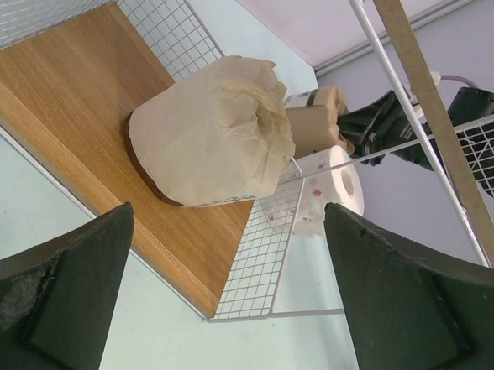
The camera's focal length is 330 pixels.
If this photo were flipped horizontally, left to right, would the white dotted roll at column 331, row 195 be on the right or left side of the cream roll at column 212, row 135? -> left
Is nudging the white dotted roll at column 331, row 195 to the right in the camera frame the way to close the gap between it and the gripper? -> no
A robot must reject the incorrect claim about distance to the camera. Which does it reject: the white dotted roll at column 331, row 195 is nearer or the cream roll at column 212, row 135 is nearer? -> the white dotted roll is nearer
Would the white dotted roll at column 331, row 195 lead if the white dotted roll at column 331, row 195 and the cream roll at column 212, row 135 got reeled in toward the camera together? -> no
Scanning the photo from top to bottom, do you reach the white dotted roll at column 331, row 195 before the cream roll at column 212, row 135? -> no
